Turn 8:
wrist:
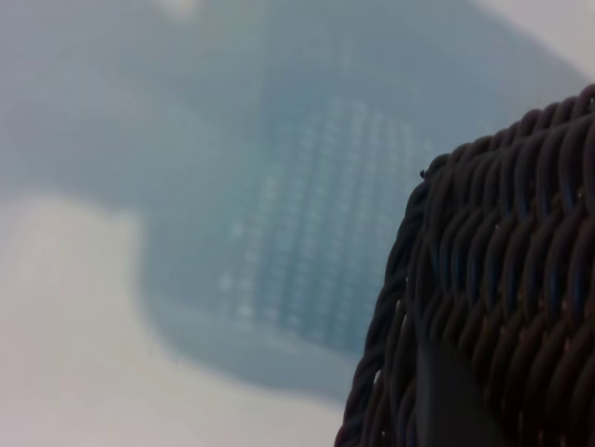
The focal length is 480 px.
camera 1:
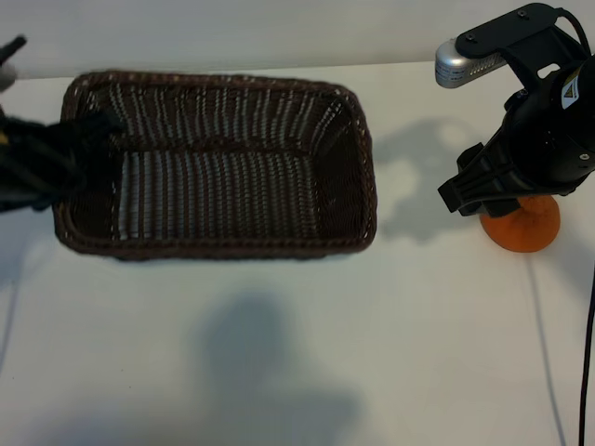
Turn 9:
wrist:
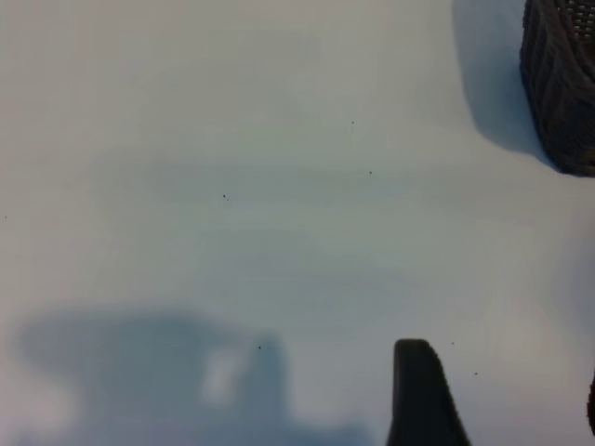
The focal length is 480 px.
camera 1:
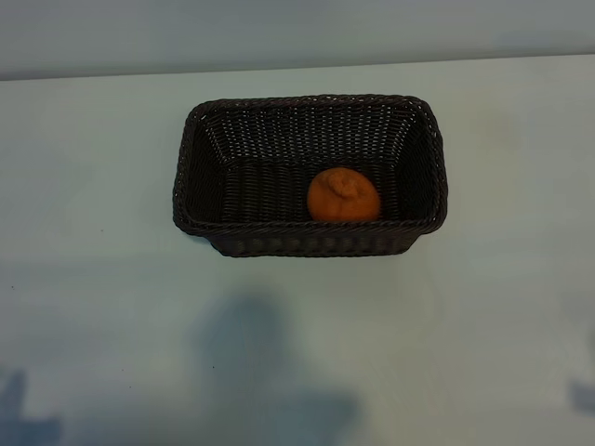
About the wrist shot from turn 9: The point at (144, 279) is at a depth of 10.5 inches.
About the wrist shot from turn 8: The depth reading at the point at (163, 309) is 7.1 inches.
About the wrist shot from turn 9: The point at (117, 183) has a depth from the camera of 11.6 inches.
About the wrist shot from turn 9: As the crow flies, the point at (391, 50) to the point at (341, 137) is 3.9 inches.
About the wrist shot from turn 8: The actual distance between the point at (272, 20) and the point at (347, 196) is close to 3.2 inches.
